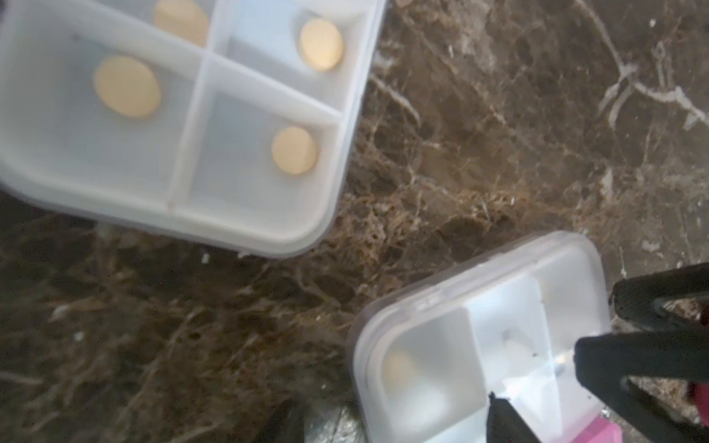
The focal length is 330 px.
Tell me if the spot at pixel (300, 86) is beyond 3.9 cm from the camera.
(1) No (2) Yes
2
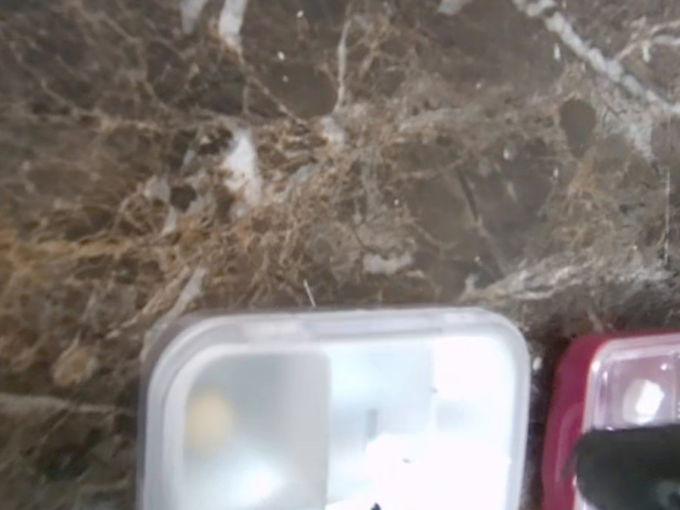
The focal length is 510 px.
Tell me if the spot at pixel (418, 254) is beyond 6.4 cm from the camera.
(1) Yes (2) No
1
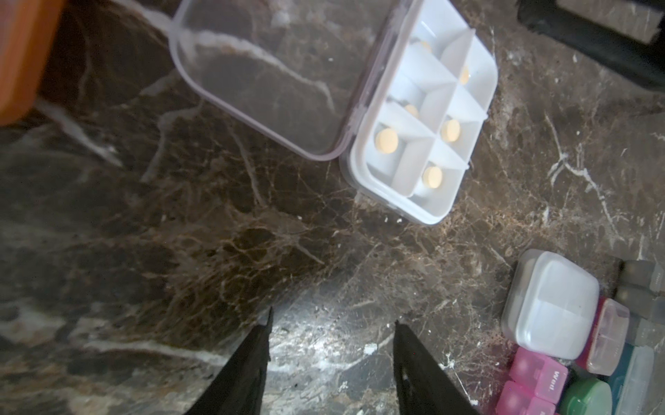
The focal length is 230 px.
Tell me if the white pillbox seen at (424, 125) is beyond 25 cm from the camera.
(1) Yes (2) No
2
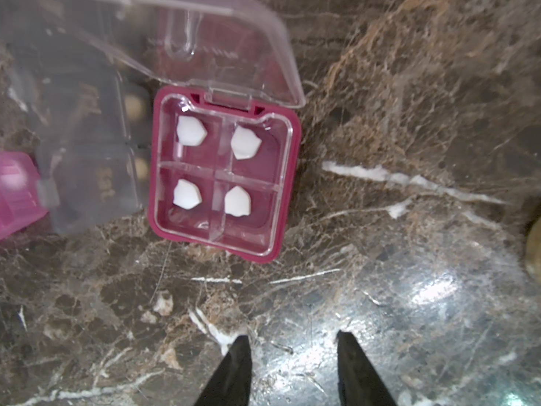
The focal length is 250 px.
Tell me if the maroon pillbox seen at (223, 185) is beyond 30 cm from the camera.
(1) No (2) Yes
1
